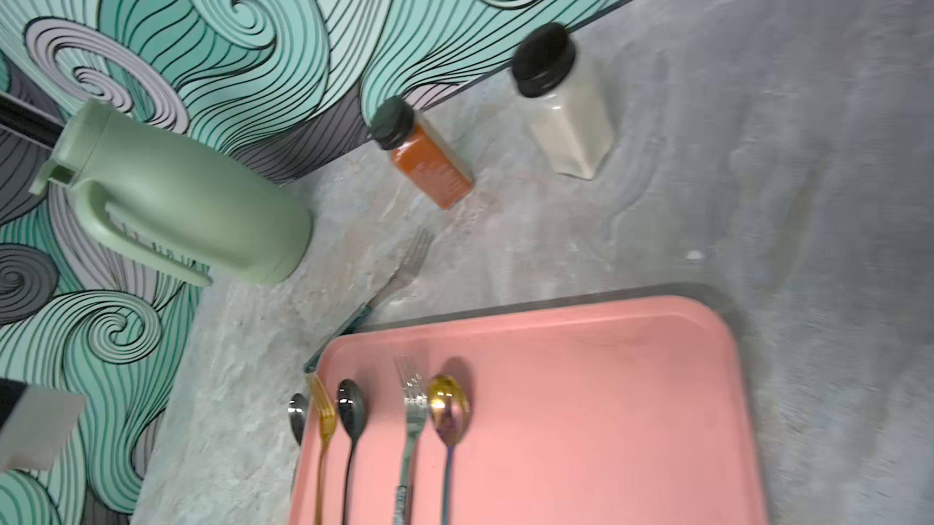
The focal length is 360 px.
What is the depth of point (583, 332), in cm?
25.4
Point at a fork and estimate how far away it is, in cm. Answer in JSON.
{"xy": [410, 377], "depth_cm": 32.9}
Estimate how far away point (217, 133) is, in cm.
58.5
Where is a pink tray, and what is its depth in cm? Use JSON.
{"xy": [604, 467], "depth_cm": 23.1}
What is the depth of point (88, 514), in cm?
58.3
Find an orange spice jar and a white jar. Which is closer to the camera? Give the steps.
Orange spice jar: pixel (424, 157), depth ~ 32.6 cm
White jar: pixel (565, 113), depth ~ 25.2 cm
Depths: 25.2 < 32.6
Answer: white jar
